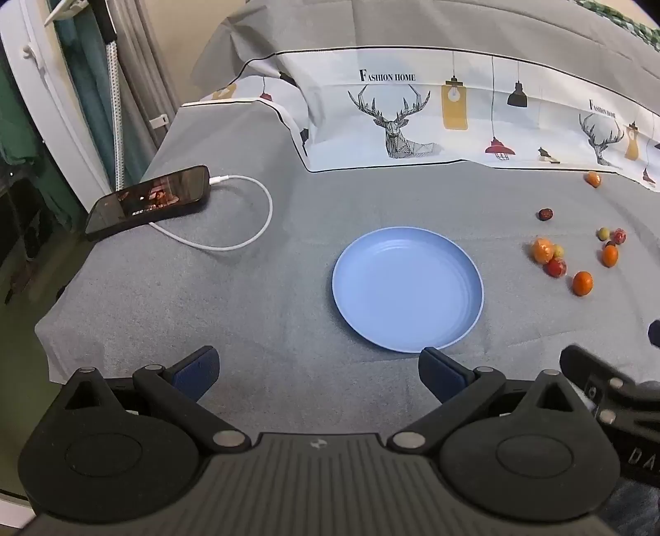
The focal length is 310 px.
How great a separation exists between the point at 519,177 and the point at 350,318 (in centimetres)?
48.1

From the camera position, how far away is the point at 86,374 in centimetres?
7.6

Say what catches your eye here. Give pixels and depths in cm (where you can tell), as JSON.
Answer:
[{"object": "white charging cable", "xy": [247, 243]}, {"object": "phone", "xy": [148, 200], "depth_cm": 29.9}, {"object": "blue plate", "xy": [461, 264], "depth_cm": 39.5}]

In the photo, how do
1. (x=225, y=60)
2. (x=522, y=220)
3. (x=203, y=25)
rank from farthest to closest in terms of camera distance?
(x=203, y=25) > (x=225, y=60) > (x=522, y=220)

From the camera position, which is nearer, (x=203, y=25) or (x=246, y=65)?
(x=246, y=65)

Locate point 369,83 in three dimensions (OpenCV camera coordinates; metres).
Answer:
(0.105, -0.422, 0.573)

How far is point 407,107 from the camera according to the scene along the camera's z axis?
1.969 feet

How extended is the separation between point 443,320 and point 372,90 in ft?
1.70

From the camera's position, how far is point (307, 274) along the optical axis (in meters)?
0.41

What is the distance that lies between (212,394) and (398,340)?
0.22m

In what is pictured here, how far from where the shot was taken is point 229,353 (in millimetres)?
278

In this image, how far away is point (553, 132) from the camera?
0.55 metres

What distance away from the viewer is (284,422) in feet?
0.96

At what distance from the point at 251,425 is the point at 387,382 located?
0.16 meters

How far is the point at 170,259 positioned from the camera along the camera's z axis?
0.27m

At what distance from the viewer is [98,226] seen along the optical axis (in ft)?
0.92

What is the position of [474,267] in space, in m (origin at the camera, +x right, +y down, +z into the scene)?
(0.207, -0.010, 0.378)

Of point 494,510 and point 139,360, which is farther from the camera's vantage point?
point 139,360
